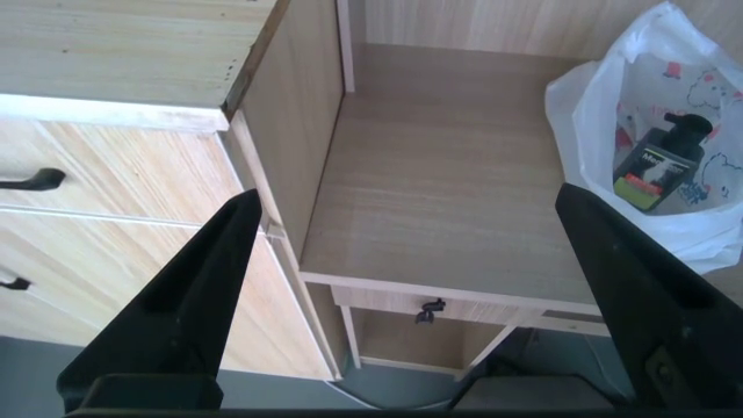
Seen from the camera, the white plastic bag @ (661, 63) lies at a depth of 562 mm.
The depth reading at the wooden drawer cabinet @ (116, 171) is 305 mm.
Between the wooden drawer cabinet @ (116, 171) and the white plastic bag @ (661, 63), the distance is 705 mm.
